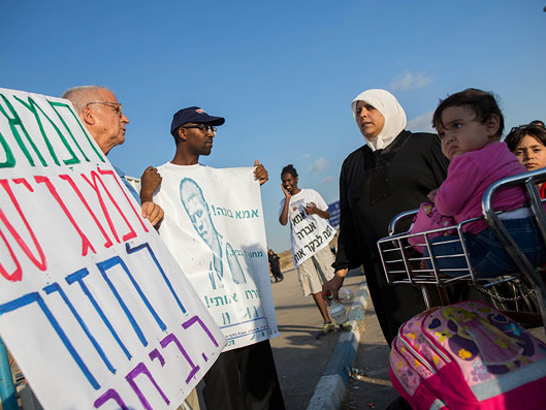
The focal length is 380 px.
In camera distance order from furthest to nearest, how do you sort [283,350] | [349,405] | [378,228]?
[283,350], [349,405], [378,228]

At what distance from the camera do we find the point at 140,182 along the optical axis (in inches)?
99.6

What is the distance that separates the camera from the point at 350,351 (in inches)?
147

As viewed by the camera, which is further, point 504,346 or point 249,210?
point 249,210

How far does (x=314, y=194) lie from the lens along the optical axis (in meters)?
5.84

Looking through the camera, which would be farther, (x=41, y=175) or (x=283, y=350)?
(x=283, y=350)

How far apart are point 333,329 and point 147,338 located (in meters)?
4.05

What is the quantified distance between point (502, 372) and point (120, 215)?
152 cm

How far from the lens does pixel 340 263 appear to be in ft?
8.33

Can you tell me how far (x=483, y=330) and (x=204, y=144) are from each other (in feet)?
7.12

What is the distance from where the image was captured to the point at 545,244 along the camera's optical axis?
127 cm

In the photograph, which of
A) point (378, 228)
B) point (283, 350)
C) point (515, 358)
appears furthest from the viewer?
point (283, 350)

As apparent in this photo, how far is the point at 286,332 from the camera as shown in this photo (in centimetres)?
583

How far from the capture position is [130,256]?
149 cm

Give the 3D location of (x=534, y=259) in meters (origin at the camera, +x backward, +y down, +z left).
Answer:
(-1.30, 0.18, -0.88)

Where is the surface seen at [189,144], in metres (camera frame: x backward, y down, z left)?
(-2.87, -0.46, 0.63)

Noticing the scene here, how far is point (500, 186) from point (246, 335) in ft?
6.00

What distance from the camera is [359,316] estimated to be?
17.1 ft

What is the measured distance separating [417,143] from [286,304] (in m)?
7.00

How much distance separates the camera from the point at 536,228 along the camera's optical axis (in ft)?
4.23

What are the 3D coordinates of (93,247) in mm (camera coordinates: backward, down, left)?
(-1345, 149, 633)

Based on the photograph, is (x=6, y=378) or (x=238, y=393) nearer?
(x=6, y=378)

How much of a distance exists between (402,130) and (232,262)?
1.42 meters
